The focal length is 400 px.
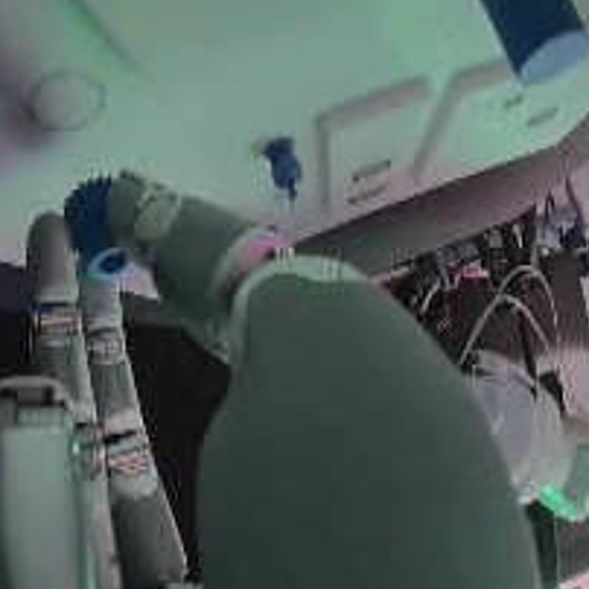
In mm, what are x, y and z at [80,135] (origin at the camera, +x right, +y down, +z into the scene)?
(-69, -45, 116)

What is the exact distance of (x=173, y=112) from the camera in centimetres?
12.9

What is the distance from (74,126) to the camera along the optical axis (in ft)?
0.367

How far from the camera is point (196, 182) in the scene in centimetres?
18.4

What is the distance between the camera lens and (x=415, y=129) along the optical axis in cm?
21.4

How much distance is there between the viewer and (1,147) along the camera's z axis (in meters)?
0.101

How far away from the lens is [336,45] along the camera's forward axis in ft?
0.430

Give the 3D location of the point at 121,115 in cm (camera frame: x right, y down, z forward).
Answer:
(-5.4, -4.9, 11.8)

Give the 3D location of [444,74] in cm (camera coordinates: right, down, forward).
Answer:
(7.1, -8.0, 17.2)

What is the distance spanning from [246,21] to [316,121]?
73 millimetres

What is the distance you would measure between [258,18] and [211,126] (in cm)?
4.9

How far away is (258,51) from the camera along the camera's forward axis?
119 mm

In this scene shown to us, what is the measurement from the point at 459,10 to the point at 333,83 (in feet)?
0.175

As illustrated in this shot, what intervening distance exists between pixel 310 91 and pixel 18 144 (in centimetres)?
10.8

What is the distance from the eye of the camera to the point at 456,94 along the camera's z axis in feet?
0.620

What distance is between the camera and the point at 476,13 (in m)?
0.138

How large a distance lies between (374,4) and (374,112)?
0.226 feet

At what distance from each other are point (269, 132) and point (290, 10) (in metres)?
0.065
